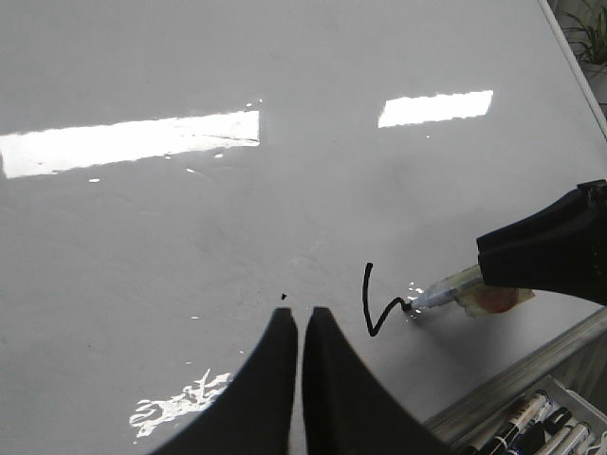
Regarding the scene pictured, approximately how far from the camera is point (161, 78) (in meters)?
0.296

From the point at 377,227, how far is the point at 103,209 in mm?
186

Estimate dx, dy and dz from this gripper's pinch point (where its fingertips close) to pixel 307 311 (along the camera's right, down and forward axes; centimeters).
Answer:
(0.3, 3.2, 17.7)

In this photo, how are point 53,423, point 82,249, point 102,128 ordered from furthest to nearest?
point 102,128 > point 82,249 > point 53,423

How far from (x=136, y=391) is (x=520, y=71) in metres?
0.490

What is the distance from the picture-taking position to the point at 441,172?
0.399 m

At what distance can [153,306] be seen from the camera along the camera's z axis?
9.88 inches

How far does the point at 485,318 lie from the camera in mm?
370

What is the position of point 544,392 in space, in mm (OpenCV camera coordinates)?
(282, 216, 553)

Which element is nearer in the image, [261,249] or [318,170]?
[261,249]

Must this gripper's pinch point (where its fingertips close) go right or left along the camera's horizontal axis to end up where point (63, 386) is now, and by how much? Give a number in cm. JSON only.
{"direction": "left", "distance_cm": 11.2}

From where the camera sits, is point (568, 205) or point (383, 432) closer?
point (383, 432)

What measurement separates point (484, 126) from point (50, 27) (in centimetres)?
36.6

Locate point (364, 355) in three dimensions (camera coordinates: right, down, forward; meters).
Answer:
(0.039, 0.095, 0.304)

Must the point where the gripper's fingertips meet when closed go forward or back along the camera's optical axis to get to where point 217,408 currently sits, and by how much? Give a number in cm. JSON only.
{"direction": "back", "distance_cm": 4.6}

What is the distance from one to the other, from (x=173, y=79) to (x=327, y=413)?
0.270 metres

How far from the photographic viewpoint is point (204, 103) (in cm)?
30.5

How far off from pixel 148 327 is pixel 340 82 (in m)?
0.234

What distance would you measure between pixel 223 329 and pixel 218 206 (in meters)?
0.074

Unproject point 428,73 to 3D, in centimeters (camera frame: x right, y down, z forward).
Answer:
(11.5, -12.5, 43.4)

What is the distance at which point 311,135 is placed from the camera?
34.2cm

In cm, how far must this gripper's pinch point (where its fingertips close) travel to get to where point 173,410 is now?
15.6

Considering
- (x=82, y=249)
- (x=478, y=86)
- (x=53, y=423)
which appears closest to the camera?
(x=53, y=423)

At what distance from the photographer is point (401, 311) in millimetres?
330

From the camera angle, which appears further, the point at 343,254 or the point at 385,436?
the point at 343,254

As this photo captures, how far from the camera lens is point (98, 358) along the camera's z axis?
0.231 m

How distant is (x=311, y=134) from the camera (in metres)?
0.342
